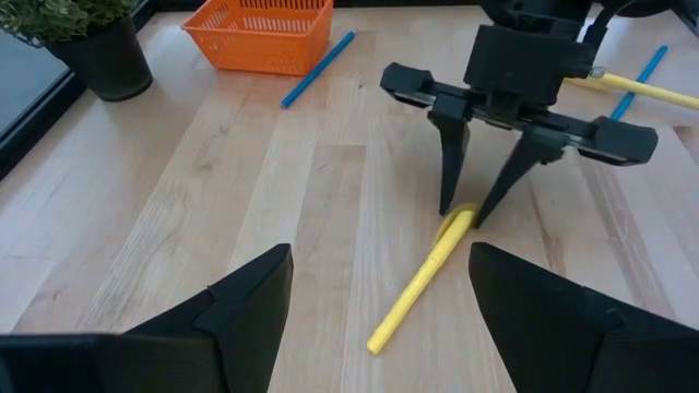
Q1. Of the spot at <296, 276> and the spot at <422, 40>, which has the smaller depth? Format: JSON
A1. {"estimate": "spot at <296, 276>"}

Q2. Camera-to-spot at <570, 304> range in millimeters? Format: JSON
A2. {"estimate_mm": 67}

Q3. Depth estimate for the spot at <139, 297>, please. (Unit: millimeters) Format: JSON
A3. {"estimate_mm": 257}

Q4. Which one's further back, the spot at <462, 51> or the spot at <287, 151>? Format: JSON
A4. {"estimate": "spot at <462, 51>"}

Q5. Between the spot at <570, 304> and the spot at <287, 151>, what's the distance in millimeters? Format: JSON
A5. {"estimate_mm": 300}

Q6. What distance is the spot at <310, 32> from the camera at in millimeters? Format: JSON
A6. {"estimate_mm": 377}

Q7. Using depth, how far is the spot at <310, 32> from the spot at <296, 276> in millimeters? Format: JSON
A7. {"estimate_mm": 263}

